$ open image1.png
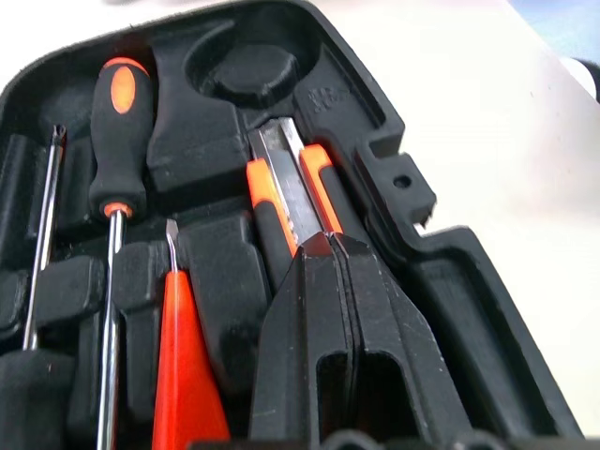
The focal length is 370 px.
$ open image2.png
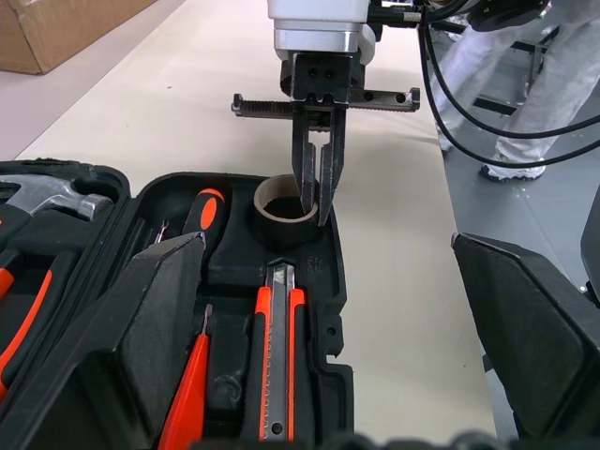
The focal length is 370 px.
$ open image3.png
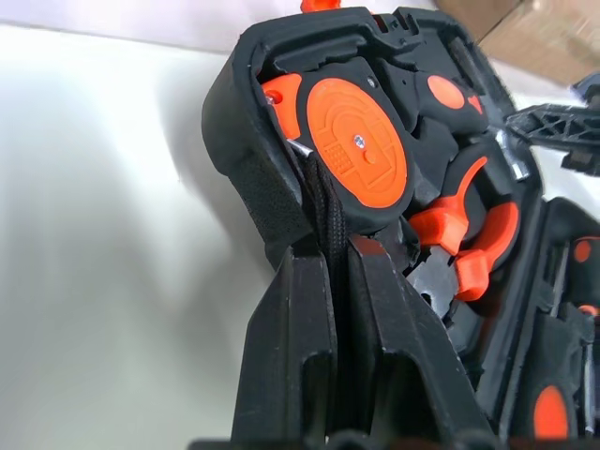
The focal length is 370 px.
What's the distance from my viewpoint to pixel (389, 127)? 14.2 cm.
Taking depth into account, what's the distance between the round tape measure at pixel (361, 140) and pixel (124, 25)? 13.9 cm.
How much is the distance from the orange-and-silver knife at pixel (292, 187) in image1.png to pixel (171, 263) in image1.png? 4.5 cm.
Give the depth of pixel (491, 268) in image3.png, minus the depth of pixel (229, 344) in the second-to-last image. -3.7 cm.
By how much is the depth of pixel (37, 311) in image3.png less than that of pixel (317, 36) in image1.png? 4.5 cm.
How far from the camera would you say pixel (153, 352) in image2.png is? 6.9 cm.
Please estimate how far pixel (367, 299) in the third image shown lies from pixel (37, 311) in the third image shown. 10.1 cm.
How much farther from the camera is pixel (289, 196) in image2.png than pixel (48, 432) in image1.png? 18.2 cm.
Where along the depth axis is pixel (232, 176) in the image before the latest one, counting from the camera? 27.2 cm.
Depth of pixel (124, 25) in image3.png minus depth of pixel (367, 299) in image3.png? 11.4 cm.
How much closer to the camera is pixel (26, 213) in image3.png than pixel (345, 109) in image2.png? 10.4 cm.
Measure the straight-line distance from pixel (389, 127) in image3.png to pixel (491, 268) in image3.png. 8.0 cm.
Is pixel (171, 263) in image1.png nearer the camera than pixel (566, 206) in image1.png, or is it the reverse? Pixel (171, 263) in image1.png.
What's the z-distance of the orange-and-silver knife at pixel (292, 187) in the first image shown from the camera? 12.3 cm.
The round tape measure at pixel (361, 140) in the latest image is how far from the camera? 12.9 cm.
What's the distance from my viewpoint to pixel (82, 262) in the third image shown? 12.2 cm.
